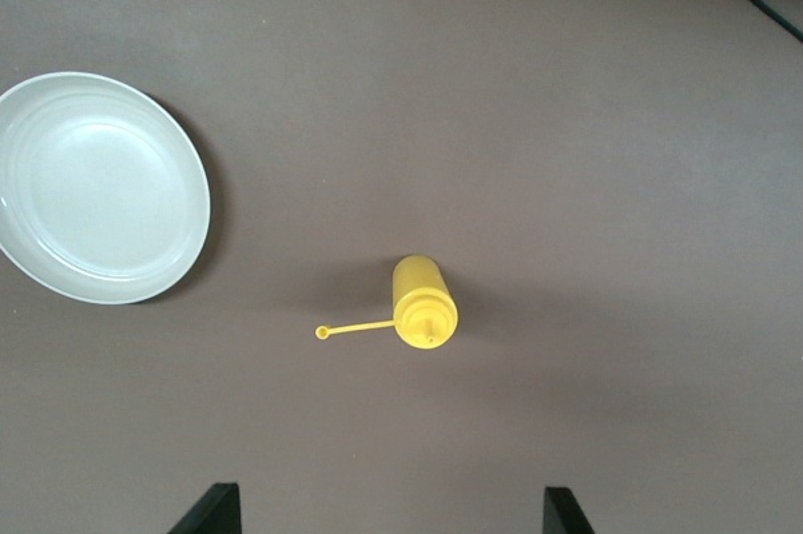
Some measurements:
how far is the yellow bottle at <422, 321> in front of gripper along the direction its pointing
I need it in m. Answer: 0.212 metres more.
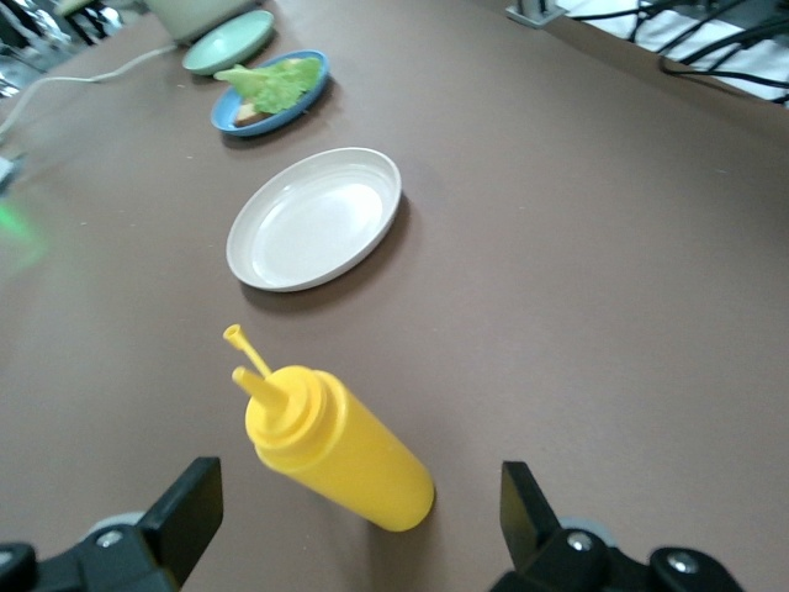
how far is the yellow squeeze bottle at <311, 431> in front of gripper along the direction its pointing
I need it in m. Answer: 0.031 metres more.
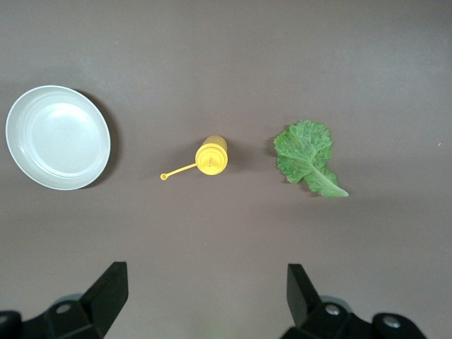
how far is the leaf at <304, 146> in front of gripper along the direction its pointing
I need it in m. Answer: 0.365 metres more.
